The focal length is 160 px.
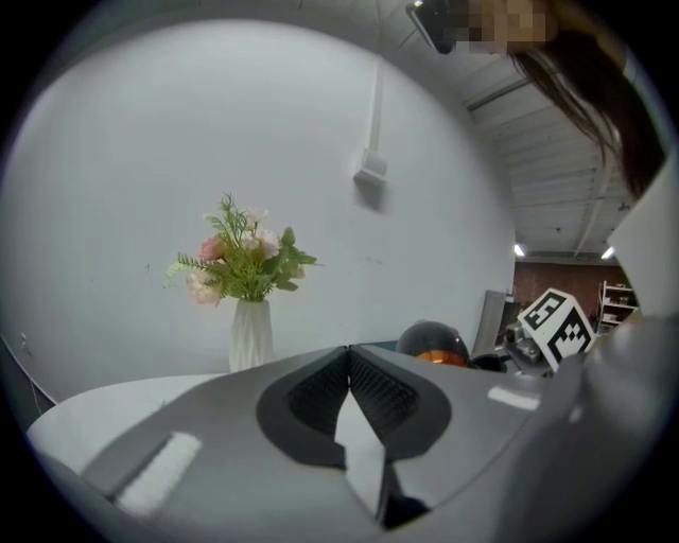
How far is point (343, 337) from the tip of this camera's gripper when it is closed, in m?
0.35

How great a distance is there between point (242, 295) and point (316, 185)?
12.33 inches

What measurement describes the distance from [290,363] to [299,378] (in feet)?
0.06

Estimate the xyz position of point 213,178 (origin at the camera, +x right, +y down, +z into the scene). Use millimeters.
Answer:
(-292, -209, 281)

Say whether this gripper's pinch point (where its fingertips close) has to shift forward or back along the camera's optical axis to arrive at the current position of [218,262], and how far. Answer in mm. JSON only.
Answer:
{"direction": "forward", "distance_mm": 58}

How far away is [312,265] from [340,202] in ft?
0.60

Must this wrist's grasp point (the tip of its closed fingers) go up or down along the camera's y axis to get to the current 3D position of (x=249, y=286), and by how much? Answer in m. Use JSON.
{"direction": "up", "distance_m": 0.029}

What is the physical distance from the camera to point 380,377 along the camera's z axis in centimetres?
7.0

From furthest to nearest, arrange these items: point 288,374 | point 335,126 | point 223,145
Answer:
1. point 335,126
2. point 223,145
3. point 288,374

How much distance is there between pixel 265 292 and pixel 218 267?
0.08 metres

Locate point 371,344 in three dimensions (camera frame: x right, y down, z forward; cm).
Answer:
(9.4, 22.8, 45.5)

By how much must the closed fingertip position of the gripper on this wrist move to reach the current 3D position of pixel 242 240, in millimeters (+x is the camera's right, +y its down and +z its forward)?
(-121, -87, 55)

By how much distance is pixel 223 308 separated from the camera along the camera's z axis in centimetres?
30.7

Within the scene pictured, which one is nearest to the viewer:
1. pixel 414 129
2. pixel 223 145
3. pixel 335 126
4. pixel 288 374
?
pixel 288 374

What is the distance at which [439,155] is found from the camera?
56.8 cm

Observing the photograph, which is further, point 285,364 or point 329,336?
point 329,336

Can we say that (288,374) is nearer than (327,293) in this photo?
Yes

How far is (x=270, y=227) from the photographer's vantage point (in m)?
0.34

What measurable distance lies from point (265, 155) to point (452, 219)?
29.09 inches

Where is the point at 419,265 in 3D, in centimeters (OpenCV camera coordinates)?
(27.8, -1.3, 53.1)

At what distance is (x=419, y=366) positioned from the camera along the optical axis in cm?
6.8

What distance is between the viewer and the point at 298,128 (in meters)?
0.34

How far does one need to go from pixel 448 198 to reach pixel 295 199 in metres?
0.64

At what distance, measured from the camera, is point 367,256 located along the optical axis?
445 mm

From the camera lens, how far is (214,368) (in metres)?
0.29

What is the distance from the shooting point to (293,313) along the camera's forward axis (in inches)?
14.74

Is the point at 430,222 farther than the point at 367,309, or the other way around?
the point at 430,222
